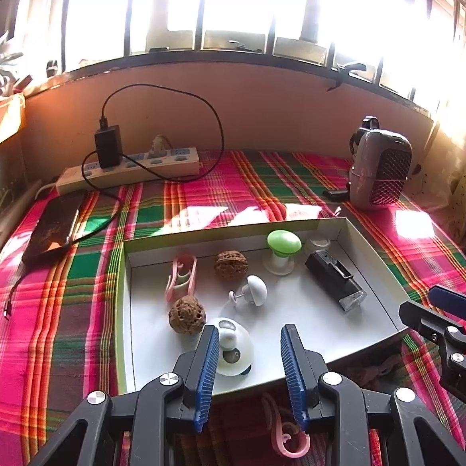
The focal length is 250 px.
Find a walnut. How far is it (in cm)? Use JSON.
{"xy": [187, 317], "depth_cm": 17.0}
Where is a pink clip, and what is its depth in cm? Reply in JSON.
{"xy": [272, 411], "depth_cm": 14.0}
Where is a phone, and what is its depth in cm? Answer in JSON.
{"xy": [50, 240], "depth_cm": 22.5}
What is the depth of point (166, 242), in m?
0.219
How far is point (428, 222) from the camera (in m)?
0.384
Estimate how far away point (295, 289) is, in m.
0.230
